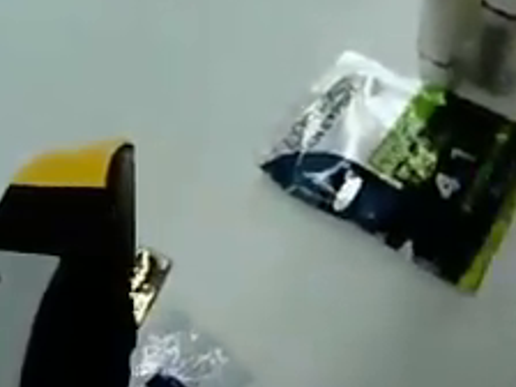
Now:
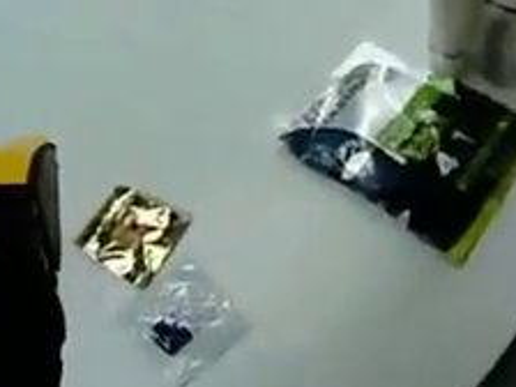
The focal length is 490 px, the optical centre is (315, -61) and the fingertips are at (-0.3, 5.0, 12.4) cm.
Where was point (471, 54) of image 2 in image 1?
[464, 61]
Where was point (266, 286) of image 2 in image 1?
[262, 333]
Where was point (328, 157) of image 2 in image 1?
[317, 186]
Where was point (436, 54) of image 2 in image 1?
[426, 62]
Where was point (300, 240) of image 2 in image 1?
[293, 280]
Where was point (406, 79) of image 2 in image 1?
[394, 92]
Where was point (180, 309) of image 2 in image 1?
[172, 362]
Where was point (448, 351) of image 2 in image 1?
[464, 386]
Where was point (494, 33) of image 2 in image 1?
[491, 40]
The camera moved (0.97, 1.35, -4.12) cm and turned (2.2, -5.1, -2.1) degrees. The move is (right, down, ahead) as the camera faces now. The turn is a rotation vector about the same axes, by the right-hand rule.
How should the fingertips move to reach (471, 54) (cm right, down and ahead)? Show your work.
Same point in image 1: (464, 61)
Lens distortion: large, but it mostly cancels out here
Without the rotation = (464, 61) rotated by (-2.2, 5.1, 2.1) degrees = (510, 92)
Parallax in x = 510 - 471 = 39 px
Pixels from centre = 510 - 315 = 195 px
Depth = (focal length * move right - pixels from centre * move ahead) / parallax = (490 * 0.97 - 195 * (-4.12)) / 39 = (475.3 - (-803.4)) / 39 = 1278.7 / 39 = 32.8 cm
Right of the camera ≈ 11.0 cm
Down from the camera ≈ 8.1 cm
From the fingertips = (right, down, depth) - fingertips = (11.0, 8.1, 32.8) - (-0.3, 5.0, 12.4) = (11.3, 3.1, 20.4) cm
Between the fingers? no
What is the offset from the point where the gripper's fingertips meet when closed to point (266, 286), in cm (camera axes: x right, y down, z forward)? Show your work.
Same point in image 1: (262, 333)
Lens distortion: too large to triangulate
Depth by eye ≈ 23.2 cm
Right of the camera ≈ -2.9 cm
Down from the camera ≈ 20.2 cm
From the fingertips = (right, down, depth) - fingertips = (-2.9, 20.2, 23.2) - (-0.3, 5.0, 12.4) = (-2.6, 15.2, 10.8) cm
Between the fingers? no
